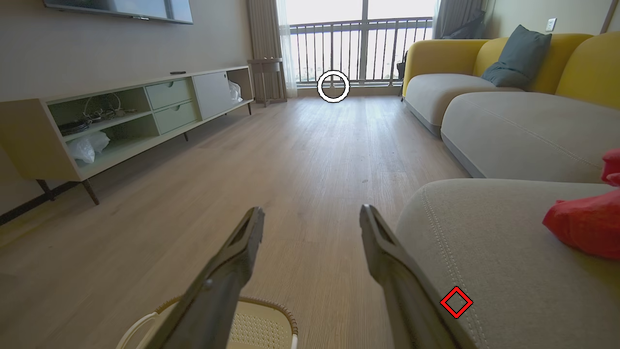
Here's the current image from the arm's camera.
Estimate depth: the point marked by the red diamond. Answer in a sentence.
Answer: The z-distance from the camera to the point marked by the red diamond is 0.26 metres.
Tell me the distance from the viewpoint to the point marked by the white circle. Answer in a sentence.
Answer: The camera is separated from the point marked by the white circle by 3.50 metres.
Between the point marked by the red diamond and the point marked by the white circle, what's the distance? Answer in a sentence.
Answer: The distance separating the point marked by the red diamond and the point marked by the white circle is roughly 3.54 metres.
